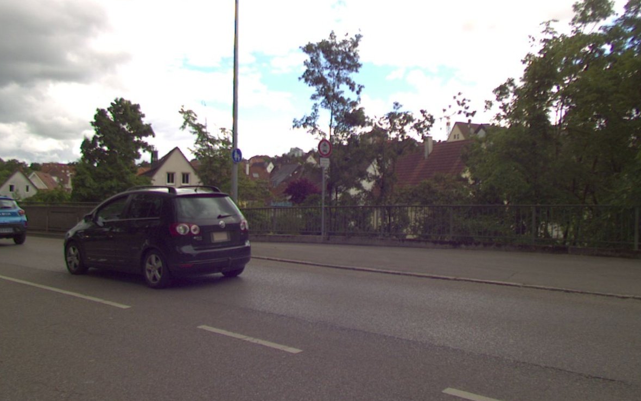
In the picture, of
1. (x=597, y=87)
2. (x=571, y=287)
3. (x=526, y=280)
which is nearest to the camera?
(x=571, y=287)

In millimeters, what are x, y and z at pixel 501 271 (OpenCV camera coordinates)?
(3282, 1249, 9793)

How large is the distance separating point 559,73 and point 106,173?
2360 cm

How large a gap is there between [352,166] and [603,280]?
13438 millimetres

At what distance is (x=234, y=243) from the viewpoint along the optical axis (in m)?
7.59

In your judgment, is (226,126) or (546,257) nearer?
(546,257)

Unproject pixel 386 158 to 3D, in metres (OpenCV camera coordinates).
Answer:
(2.46, -1.49, 19.97)

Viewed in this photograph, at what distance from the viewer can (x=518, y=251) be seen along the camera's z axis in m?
14.0

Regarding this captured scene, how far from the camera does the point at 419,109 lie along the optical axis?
19454 millimetres

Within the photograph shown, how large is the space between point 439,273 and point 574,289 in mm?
2273

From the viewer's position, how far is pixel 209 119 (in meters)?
27.2

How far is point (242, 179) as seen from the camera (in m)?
31.9

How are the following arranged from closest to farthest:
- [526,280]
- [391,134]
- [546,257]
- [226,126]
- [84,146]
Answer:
[526,280] < [546,257] < [391,134] < [226,126] < [84,146]

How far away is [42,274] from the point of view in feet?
33.3

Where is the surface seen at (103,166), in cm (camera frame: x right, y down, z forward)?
(-1231, -188, 3073)

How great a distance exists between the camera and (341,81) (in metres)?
22.8

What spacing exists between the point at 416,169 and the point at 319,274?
39590 millimetres

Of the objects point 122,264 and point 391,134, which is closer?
point 122,264

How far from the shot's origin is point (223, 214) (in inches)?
306

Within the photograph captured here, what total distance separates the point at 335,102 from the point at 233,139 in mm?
7096

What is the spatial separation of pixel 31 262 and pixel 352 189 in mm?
11768

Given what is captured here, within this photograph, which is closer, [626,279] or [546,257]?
[626,279]

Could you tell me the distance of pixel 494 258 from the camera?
12243 millimetres
